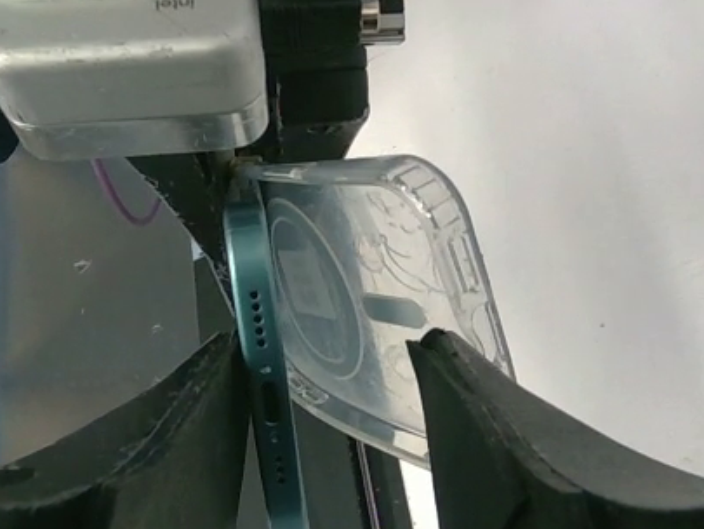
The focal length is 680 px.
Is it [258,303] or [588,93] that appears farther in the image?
[588,93]

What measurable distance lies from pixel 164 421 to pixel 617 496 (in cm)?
5.7

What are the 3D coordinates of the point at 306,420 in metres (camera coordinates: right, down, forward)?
(-0.034, 0.116, 0.505)

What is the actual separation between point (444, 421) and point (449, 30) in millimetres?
458

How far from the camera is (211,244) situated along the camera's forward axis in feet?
0.71

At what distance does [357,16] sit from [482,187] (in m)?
0.39

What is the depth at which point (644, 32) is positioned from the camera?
44.5cm

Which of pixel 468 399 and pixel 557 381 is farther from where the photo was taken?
pixel 557 381

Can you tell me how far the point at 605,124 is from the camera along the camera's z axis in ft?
1.46

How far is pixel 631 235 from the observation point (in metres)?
0.42

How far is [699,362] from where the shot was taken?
0.38 meters

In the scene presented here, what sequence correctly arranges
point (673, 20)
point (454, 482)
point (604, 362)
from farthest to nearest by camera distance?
point (673, 20)
point (604, 362)
point (454, 482)

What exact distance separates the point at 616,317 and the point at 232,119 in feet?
1.16

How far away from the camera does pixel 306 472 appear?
0.49 m

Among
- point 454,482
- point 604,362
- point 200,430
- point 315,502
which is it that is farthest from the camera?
point 315,502

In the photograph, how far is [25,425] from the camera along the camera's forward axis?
679mm

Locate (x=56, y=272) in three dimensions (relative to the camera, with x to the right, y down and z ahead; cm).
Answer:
(-31.5, 0.8, 71.7)

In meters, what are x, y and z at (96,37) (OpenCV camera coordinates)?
(-0.036, -0.032, 0.094)

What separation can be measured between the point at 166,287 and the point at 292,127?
47.8 cm

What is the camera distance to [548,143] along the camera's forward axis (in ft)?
1.51

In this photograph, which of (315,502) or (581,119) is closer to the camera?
(581,119)

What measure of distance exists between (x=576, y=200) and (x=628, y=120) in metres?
0.06

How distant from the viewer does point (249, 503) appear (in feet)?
1.68
